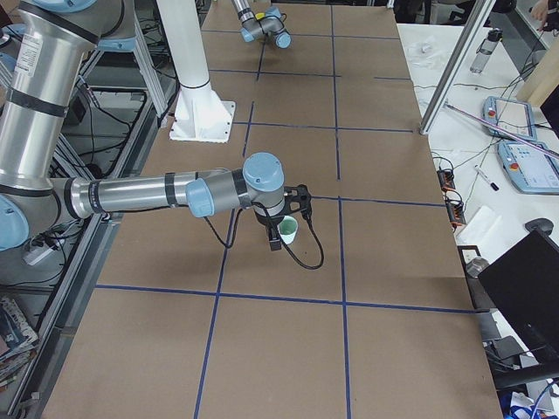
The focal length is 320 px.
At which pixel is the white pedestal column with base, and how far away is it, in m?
(202, 115), 1.383 m
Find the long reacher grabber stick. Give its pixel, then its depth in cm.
(527, 140), 152.0 cm
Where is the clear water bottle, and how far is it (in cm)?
(486, 49), 181.8 cm
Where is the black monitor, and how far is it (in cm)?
(523, 282), 82.4 cm
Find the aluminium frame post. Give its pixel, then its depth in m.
(480, 15), 1.016 m
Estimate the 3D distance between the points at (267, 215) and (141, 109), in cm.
232.4
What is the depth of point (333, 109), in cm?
154.6
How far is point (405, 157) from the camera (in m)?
1.363
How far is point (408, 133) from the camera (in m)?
1.447
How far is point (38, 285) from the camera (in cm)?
178.6
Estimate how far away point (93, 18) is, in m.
0.540
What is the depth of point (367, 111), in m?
1.539
